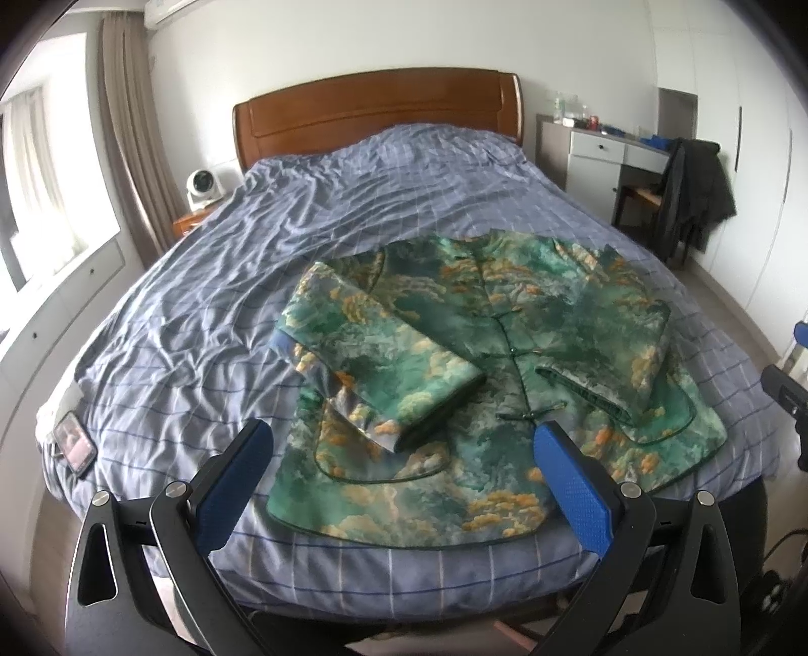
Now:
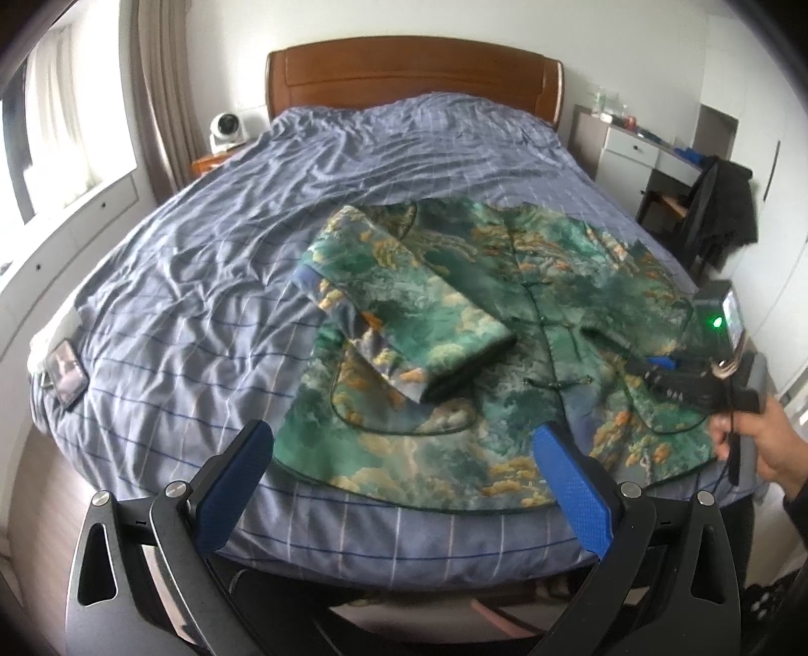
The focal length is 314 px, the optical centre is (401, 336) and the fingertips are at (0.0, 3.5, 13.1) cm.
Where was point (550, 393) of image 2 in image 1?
[523, 424]
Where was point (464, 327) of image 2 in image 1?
[432, 373]
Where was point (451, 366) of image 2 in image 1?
[420, 415]
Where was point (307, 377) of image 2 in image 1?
[291, 437]
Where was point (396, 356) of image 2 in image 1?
[369, 411]
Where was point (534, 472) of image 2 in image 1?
[512, 503]
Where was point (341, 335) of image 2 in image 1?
[319, 395]
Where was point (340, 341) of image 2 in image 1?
[319, 400]
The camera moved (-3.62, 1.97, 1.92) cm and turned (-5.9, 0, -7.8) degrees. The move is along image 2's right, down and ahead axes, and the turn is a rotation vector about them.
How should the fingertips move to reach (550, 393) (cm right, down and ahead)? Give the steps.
Same point in image 1: (523, 424)
Lens distortion: too large to triangulate
Depth ≈ 29.6 cm
Right of the camera ≈ 15.4 cm
Down from the camera ≈ 5.9 cm
From the fingertips = (right, down, depth) - fingertips = (15.4, 5.9, 29.6) - (0.0, 3.5, 13.1) = (15.4, 2.4, 16.5) cm
Between the fingers? no
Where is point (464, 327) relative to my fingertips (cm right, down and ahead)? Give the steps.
Same point in image 1: (432, 373)
Lens distortion: small
With the camera's turn undone = (432, 373) rotated by (5.9, 0, 7.8) degrees = (429, 344)
Shift in x = 429 - 464 = -35 px
Pixels from centre = 429 - 401 = 28 px
Depth = (focal length · move right - pixels from centre · move ahead) / shift = (314 · (-3.62) - 28 · 1.92) / (-35) = (-1136.68 - 53.76) / (-35) = -1190.44 / (-35) = 34.0 cm
Right of the camera = (x - centre x) · depth / focal length = (464 - 401) · 34.0 / 314 = 6.8 cm
Down from the camera = (y - centre y) · depth / focal length = (327 - 336) · 34.0 / 314 = -1.0 cm
From the fingertips = (right, down, depth) - fingertips = (6.8, -1.0, 34.0) - (0.0, 3.5, 13.1) = (6.8, -4.5, 20.9) cm
Between the fingers? no
